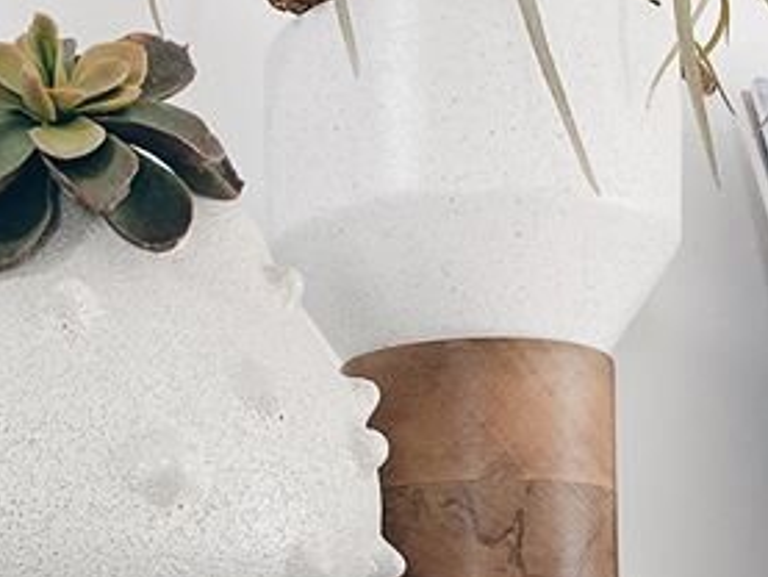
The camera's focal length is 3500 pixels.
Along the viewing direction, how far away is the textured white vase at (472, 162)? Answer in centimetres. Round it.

109

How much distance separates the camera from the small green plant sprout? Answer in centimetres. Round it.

100

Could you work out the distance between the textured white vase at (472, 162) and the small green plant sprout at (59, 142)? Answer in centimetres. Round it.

15

